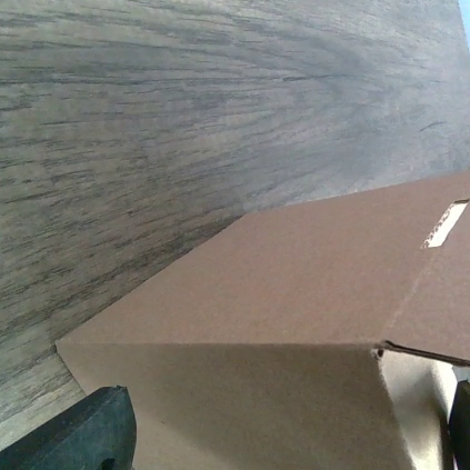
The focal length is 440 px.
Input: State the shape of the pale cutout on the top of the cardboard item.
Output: It looks like a narrow rectangular slot.
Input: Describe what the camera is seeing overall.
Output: A brown cardboard container fills the lower right of the view, resting on a greyish wood-grain surface. Dark gripper parts show at the lower left and right edges. Light catches one of the container's sides near the bottom right.
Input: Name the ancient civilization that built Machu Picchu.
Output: Machu Picchu was built by the Inca civilization.
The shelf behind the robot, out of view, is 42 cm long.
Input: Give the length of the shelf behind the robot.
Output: The shelf behind the robot is 42 cm long.
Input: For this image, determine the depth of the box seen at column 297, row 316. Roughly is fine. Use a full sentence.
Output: Looking through the camera, the box seen at column 297, row 316 is about 0.08 metres away.
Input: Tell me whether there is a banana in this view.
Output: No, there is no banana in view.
